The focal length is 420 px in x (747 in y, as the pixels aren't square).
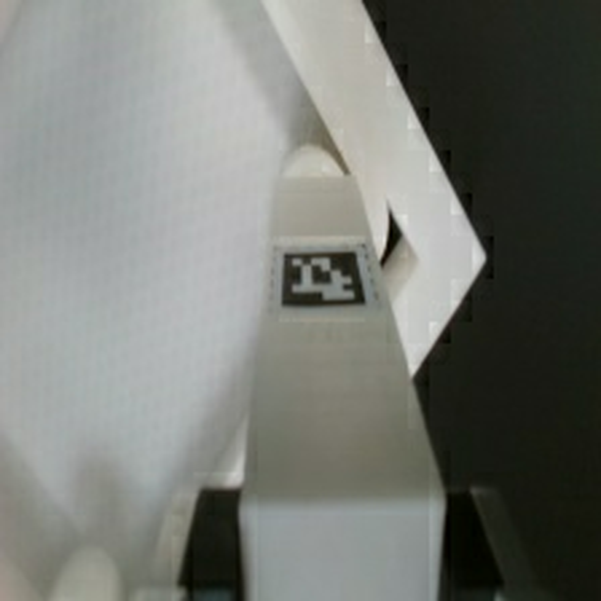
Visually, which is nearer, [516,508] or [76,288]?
[76,288]

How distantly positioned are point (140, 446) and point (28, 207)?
0.267 ft

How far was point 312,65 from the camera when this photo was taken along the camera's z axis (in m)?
0.165

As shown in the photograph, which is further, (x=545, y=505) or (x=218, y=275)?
(x=545, y=505)

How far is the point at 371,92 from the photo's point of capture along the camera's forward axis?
0.166 m

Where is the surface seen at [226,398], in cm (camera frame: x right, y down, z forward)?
(-3.9, 2.9, 21.2)

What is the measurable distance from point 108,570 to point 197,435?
62 mm

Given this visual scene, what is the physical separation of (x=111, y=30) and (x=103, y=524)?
0.138 meters

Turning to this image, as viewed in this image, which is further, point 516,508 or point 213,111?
point 516,508

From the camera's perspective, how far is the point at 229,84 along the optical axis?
189mm

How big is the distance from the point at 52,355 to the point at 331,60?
15.4 cm

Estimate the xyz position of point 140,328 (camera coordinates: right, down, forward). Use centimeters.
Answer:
(-7.9, 0.9, 20.5)

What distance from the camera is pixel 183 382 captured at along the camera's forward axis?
0.210 meters

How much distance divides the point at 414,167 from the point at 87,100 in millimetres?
143

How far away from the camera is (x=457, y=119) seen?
0.196 meters

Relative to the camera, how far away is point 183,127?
0.627 feet

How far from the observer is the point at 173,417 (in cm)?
21.3

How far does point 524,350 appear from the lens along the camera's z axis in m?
0.215

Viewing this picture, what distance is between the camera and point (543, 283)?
20.9cm

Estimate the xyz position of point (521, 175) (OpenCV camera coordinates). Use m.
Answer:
(0.102, -0.032, 0.201)

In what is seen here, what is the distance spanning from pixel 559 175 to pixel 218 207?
0.161 m
